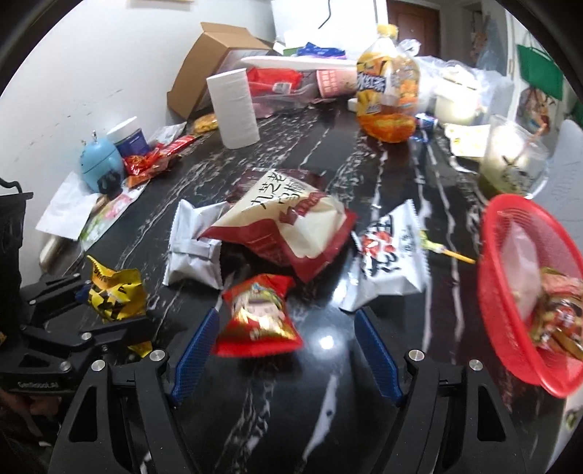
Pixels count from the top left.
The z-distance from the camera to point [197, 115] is 0.480 meters.
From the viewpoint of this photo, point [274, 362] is 0.131 meters away.
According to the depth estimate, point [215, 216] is 0.166 meters from the camera.
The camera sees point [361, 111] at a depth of 0.305 meters.
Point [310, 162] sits 0.278 meters from the camera.
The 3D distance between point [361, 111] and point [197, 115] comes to 0.418 meters.
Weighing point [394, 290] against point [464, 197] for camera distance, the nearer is point [394, 290].
